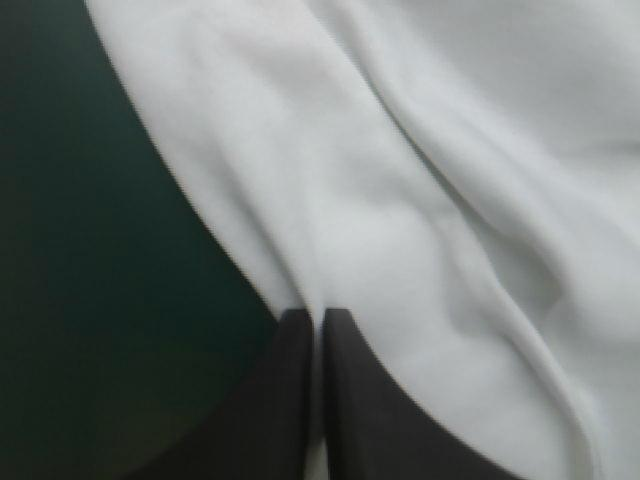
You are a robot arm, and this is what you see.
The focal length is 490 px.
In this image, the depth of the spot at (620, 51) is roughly 11cm.
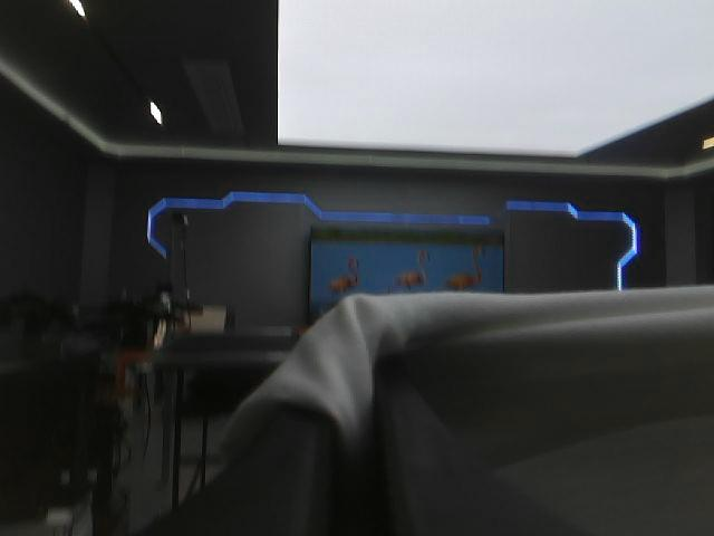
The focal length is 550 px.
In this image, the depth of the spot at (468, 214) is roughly 590cm.
